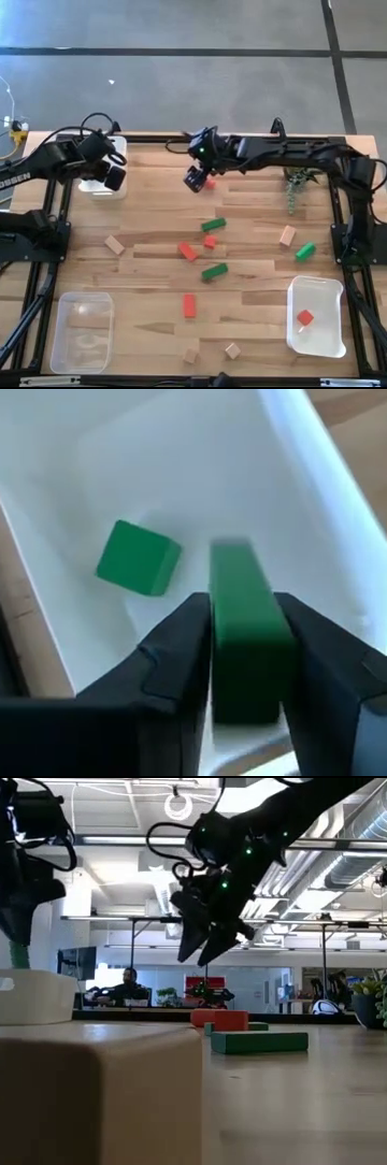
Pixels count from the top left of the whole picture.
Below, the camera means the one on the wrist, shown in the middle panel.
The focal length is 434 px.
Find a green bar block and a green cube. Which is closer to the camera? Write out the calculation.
Green bar block: pixel (244, 609), depth ~ 8.8 cm
Green cube: pixel (139, 556), depth ~ 21.5 cm
Depths: 8.8 < 21.5
Closer: green bar block
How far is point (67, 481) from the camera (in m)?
0.248
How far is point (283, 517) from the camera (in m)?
0.236
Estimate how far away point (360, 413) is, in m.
0.242
